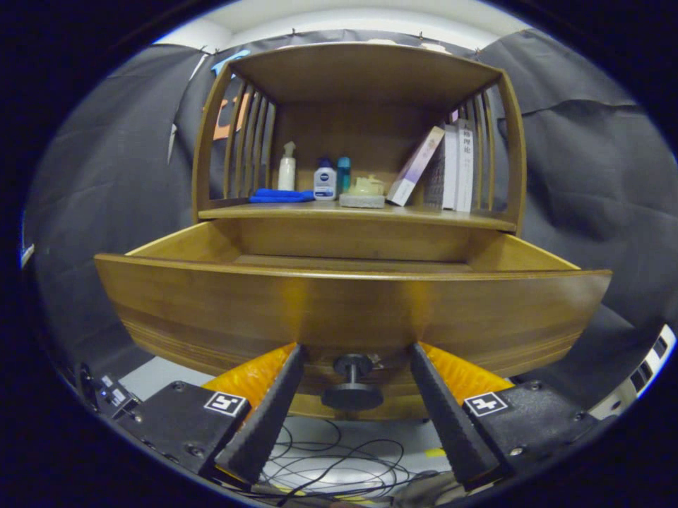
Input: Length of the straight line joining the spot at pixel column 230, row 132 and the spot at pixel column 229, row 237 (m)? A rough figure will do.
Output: 0.26m
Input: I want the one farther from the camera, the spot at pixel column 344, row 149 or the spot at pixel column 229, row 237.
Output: The spot at pixel column 344, row 149
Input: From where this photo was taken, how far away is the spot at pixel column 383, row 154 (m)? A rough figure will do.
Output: 0.59m
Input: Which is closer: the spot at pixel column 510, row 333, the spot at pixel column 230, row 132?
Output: The spot at pixel column 510, row 333
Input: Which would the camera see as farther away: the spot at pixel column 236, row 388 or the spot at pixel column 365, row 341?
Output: The spot at pixel column 365, row 341
